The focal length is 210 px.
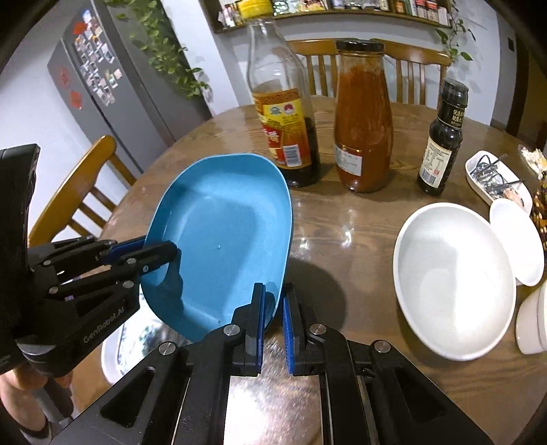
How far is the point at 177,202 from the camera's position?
174 millimetres

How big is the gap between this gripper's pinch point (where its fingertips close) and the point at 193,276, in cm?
6.4

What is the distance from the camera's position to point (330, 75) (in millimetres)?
845

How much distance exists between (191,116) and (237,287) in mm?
1395

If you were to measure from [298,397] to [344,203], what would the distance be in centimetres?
22.4

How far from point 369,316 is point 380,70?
0.777 feet

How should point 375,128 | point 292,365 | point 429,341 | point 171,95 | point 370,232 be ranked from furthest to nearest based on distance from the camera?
point 171,95 → point 370,232 → point 375,128 → point 429,341 → point 292,365

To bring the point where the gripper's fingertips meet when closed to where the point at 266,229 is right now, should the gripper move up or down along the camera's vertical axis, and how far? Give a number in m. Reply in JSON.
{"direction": "up", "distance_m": 0.040}

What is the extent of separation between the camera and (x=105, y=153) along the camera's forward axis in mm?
479

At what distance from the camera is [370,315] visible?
0.174 meters

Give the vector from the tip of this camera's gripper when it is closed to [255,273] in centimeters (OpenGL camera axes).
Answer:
(-1.2, 1.1, -0.9)

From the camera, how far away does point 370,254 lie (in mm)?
208

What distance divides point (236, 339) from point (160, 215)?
0.136 meters

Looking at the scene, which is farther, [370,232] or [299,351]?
[370,232]

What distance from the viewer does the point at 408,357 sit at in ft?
0.455

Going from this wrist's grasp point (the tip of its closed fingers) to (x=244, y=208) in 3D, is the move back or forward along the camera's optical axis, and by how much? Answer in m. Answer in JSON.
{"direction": "forward", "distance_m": 0.030}

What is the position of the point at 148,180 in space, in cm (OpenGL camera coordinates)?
(-29.1, 12.8, -42.7)

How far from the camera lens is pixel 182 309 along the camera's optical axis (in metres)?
0.140

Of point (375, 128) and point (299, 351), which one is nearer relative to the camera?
point (299, 351)

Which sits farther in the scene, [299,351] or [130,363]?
[130,363]

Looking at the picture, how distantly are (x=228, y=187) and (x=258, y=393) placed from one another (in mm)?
189

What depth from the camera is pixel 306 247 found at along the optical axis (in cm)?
23.3

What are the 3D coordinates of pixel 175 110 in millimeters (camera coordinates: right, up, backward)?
(-577, 743, -1015)

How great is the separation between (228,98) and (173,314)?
4.551 ft

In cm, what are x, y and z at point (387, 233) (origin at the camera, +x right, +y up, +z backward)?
(13.3, 0.1, -21.5)

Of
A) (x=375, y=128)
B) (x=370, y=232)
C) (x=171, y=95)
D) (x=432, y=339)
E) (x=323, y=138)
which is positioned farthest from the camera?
(x=171, y=95)

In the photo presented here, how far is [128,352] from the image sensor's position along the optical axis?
0.191m
